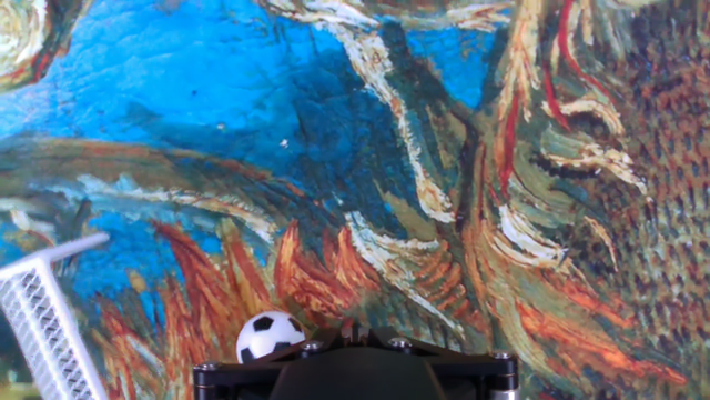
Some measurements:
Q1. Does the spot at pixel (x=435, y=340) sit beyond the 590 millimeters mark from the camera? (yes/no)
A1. no

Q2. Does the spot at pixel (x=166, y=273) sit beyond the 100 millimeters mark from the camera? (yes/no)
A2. yes

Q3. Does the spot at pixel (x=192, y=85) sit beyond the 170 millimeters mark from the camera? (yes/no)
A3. yes

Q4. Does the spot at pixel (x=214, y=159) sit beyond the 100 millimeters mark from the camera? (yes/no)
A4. yes

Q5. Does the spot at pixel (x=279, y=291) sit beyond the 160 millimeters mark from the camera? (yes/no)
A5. yes

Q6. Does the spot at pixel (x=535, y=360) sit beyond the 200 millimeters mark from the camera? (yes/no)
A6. yes

